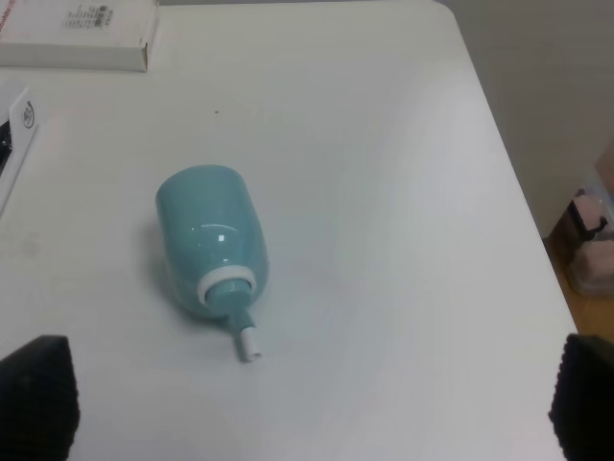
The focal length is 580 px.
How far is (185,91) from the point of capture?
54.5 cm

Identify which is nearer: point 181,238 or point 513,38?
point 181,238

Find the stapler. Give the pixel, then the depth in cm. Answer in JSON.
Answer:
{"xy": [14, 144], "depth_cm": 46.8}

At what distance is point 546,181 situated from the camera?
1167 mm

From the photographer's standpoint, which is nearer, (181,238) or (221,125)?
(181,238)

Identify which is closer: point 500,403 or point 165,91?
point 500,403

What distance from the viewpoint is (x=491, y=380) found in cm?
37.7

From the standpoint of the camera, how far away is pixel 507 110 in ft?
3.261

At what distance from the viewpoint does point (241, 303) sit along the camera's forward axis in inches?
13.76

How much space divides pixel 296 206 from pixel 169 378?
169mm

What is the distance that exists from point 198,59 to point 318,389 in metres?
0.362

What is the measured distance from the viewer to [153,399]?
36.1cm

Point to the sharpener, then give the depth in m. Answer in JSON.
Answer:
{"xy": [208, 246], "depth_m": 0.342}

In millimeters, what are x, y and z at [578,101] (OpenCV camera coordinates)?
(465, -225, 990)

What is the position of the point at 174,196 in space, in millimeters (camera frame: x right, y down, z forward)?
(-81, -24, 361)

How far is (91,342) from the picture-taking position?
0.383 m

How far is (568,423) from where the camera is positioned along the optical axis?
118 mm

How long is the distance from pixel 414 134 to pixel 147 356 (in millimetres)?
301

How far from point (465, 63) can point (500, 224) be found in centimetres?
21.0
